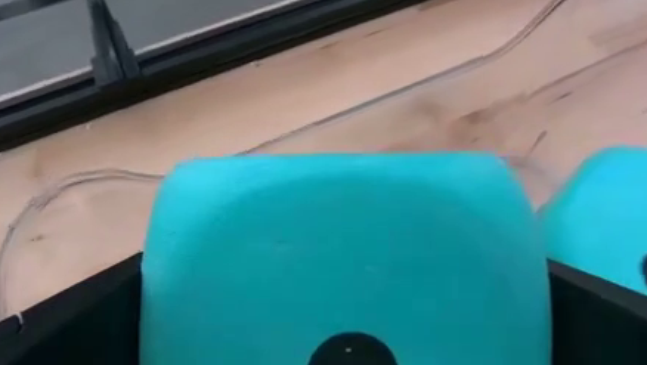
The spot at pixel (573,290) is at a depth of 8.7 centimeters.
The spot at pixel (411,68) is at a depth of 30.9 centimeters.
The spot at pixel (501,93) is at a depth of 29.8 centimeters.
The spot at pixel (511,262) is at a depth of 8.4 centimeters.
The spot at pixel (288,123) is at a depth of 28.6 centimeters.
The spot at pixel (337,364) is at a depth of 8.2 centimeters.
